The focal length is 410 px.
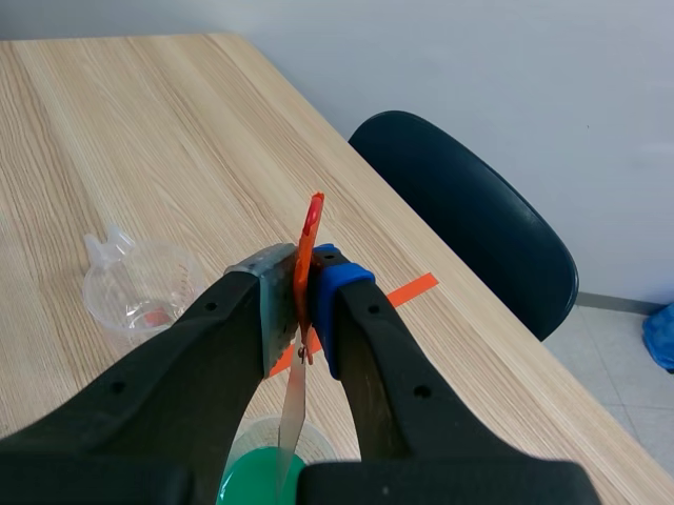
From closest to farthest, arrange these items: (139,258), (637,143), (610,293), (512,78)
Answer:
(139,258)
(512,78)
(637,143)
(610,293)

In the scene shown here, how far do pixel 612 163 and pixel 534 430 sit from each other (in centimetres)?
94.9

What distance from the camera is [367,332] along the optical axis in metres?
0.08

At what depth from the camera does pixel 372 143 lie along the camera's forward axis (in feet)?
2.26

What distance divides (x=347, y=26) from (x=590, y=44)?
51.8 cm

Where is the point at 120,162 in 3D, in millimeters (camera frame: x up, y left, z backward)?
(116, 295, -541)

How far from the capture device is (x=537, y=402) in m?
0.47

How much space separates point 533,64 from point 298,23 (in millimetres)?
514

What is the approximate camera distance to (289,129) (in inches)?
26.78

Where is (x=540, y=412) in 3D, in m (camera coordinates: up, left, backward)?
(-0.187, -0.226, -0.468)

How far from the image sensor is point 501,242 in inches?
23.35

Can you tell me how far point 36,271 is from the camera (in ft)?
1.37

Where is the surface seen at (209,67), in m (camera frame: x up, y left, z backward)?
(0.328, 0.241, -0.735)

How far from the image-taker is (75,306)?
1.330 feet

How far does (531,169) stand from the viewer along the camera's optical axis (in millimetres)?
1123

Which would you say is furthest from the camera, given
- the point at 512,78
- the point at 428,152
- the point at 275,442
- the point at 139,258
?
the point at 512,78

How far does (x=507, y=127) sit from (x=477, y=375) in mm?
746

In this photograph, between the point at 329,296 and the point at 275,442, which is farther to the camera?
the point at 275,442

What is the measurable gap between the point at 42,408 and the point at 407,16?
0.85 meters

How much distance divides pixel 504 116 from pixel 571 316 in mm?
1025

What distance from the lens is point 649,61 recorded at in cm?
89.3

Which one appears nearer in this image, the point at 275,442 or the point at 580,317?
the point at 275,442
